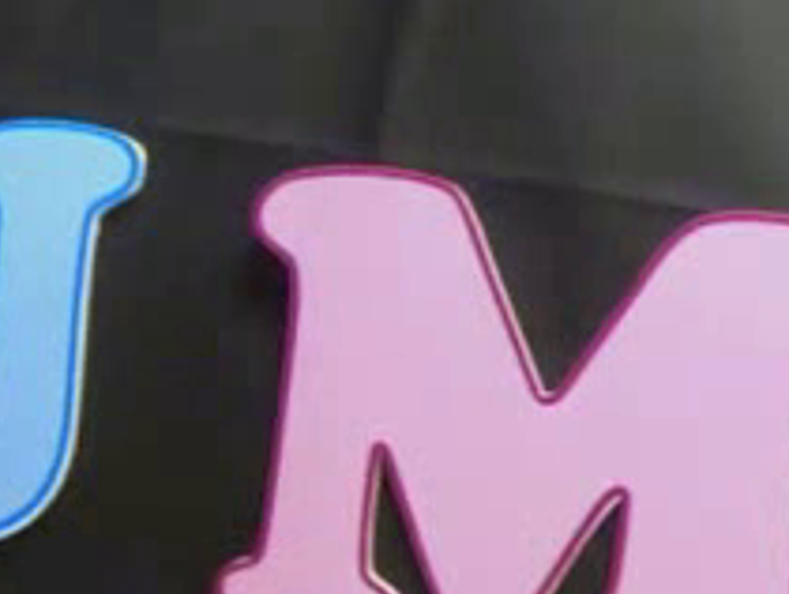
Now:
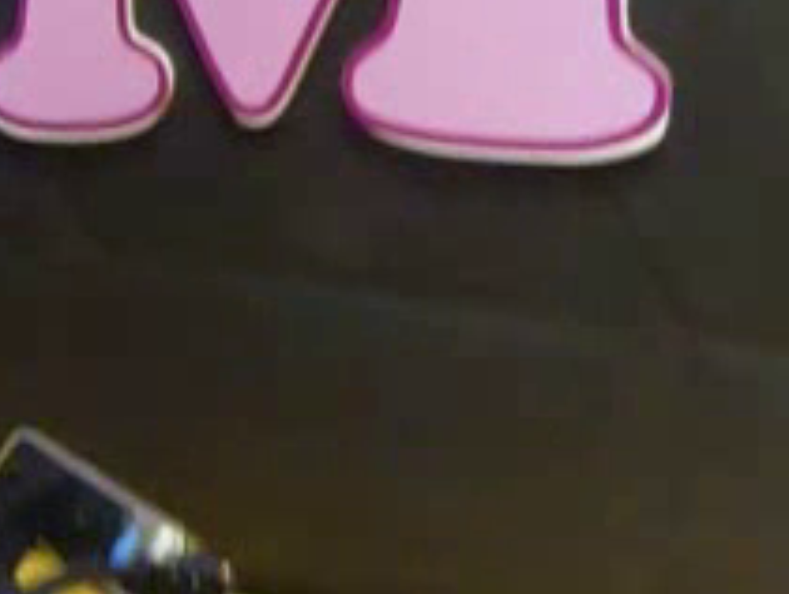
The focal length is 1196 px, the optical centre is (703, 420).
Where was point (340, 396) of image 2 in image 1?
out of view
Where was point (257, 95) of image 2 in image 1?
out of view
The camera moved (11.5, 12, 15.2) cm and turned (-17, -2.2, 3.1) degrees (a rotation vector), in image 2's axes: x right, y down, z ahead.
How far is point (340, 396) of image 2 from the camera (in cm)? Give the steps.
In image 1: out of view, so can't triangulate
Estimated depth ≈ 60.1 cm
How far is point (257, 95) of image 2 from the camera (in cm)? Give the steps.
In image 1: out of view, so can't triangulate
Estimated depth ≈ 52.5 cm
